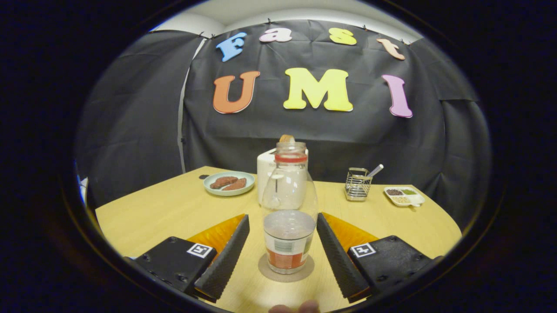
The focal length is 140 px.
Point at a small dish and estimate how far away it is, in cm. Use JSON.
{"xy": [238, 174], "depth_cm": 55.8}
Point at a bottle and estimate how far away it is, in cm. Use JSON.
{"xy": [289, 203], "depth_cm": 11.9}
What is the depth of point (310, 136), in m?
0.64
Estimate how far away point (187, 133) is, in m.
0.85
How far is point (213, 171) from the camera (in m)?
0.63
